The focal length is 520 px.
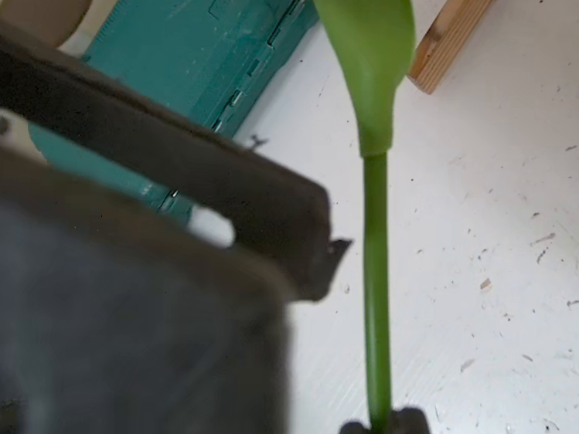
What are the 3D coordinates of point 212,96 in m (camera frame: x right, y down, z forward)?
(-0.051, -0.080, 0.369)

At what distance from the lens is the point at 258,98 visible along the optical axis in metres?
0.398

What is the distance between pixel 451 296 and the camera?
27.5cm

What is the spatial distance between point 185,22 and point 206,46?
0.114ft

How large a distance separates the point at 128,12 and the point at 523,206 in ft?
1.121

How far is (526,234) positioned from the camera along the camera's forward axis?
0.256m

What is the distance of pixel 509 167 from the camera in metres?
0.268

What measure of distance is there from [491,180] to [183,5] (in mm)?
260

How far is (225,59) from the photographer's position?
35.9cm

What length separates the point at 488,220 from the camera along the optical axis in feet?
0.888

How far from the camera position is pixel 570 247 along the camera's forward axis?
242 mm

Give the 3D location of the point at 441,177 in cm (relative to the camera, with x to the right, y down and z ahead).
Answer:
(9.0, -2.2, 29.3)

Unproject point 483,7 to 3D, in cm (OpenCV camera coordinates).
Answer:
(11.9, -12.0, 29.3)

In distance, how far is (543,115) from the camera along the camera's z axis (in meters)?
0.262

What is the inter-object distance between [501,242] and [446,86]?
0.096m

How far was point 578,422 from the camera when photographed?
22.8 cm
